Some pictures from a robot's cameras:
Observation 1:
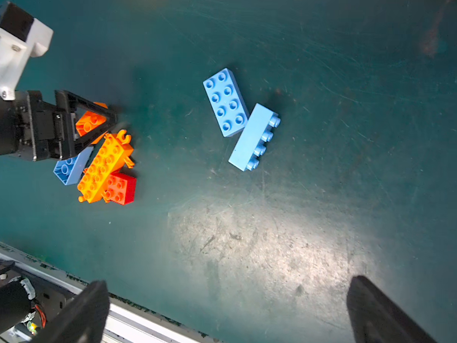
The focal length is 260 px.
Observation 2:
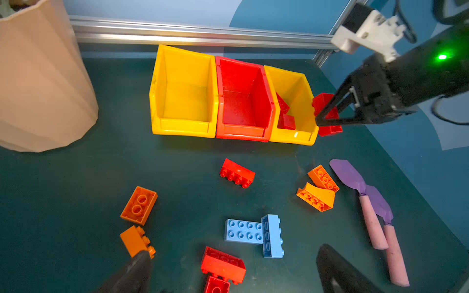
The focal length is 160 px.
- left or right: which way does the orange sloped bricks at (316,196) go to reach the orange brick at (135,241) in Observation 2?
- left
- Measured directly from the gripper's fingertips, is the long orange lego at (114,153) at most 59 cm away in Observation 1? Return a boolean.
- true
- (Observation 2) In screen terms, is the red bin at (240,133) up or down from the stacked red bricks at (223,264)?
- up
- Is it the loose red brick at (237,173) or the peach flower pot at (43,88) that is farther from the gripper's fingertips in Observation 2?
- the peach flower pot
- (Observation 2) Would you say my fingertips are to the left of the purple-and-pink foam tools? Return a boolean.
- true
